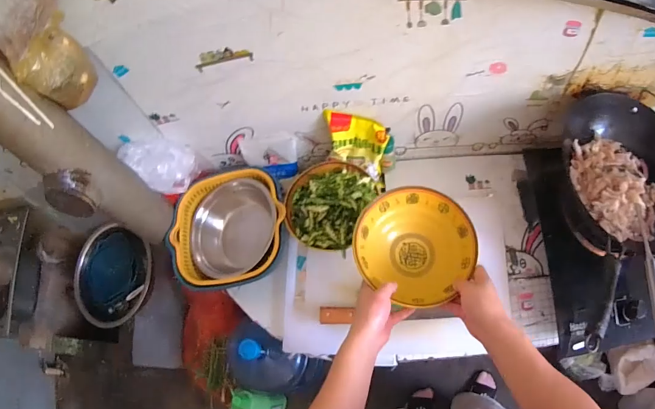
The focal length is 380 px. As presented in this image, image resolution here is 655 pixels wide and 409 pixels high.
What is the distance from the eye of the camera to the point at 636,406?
832 mm

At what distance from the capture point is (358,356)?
43.1 centimetres

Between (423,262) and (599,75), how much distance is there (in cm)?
48.5

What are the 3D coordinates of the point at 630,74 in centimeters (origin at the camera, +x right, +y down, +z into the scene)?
(55.8, -26.5, 50.6)

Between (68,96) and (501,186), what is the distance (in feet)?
2.737

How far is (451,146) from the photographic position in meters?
0.778

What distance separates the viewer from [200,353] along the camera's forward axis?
1232 millimetres

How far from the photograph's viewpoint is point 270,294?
76.6cm

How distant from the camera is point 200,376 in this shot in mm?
1217

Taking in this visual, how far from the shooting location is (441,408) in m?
1.051

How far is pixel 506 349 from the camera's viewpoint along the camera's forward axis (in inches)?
14.83

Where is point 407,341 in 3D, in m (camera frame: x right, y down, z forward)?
(0.155, 0.269, 0.692)

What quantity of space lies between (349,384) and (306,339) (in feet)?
0.870

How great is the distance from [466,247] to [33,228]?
1344 mm

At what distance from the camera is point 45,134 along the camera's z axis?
424 millimetres

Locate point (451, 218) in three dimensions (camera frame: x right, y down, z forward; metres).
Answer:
(0.194, 0.021, 0.568)
